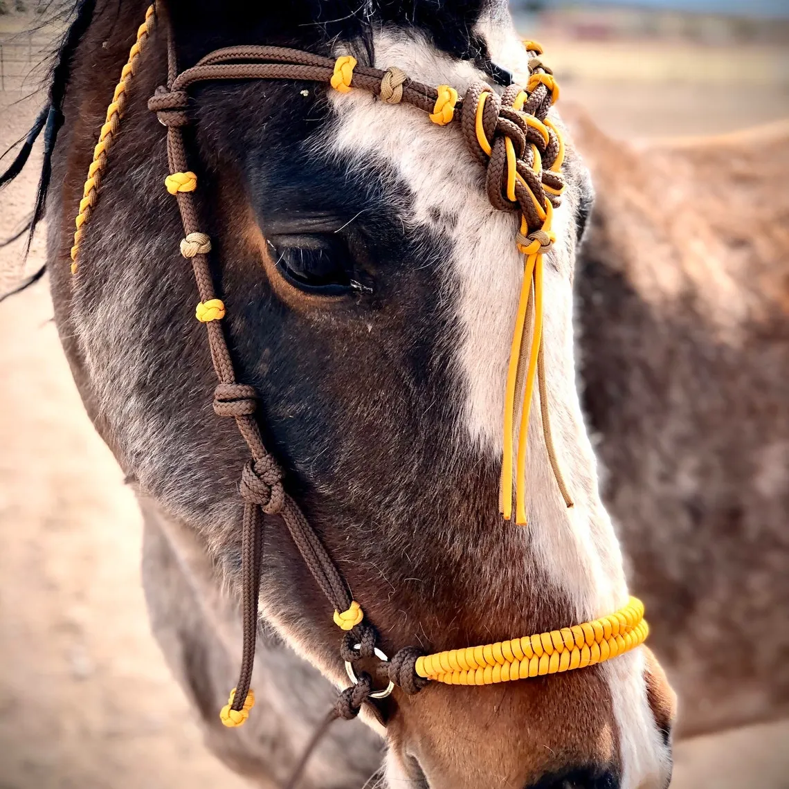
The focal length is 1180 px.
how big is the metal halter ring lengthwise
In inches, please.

1.4 inches.

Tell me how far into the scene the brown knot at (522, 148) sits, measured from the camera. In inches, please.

25.4 inches.

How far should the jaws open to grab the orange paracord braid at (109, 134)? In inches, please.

0.4 inches.

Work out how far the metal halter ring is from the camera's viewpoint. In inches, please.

27.6 inches.

